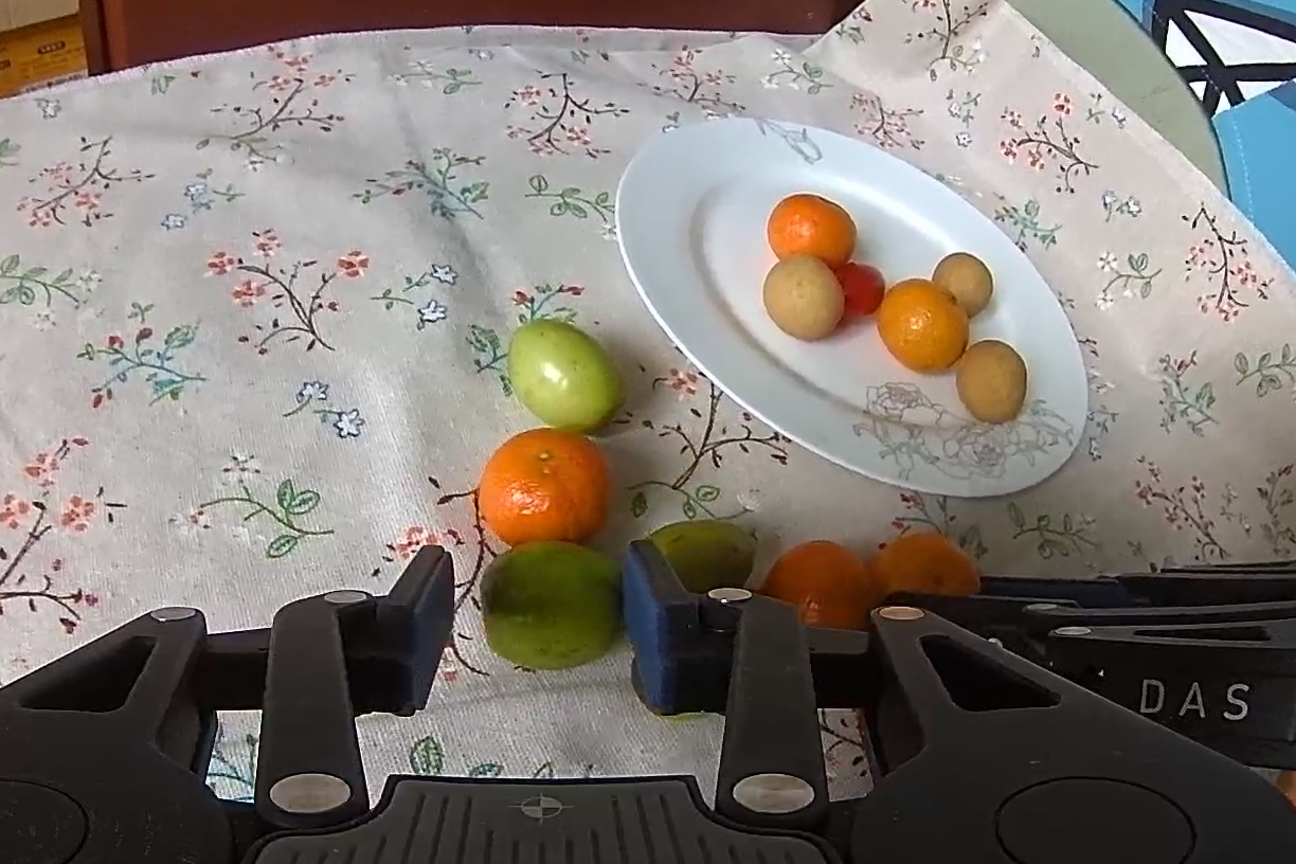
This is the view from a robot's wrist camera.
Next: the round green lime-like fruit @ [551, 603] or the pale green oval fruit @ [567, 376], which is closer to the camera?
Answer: the round green lime-like fruit
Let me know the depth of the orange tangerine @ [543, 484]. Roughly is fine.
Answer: 19 cm
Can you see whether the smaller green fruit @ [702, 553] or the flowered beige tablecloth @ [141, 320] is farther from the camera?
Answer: the flowered beige tablecloth
